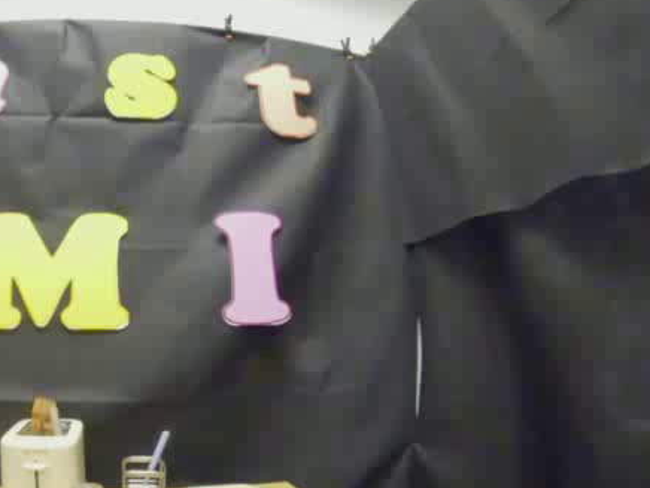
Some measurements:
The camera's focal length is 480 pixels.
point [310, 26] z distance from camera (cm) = 153
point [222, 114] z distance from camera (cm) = 125
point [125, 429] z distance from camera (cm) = 86
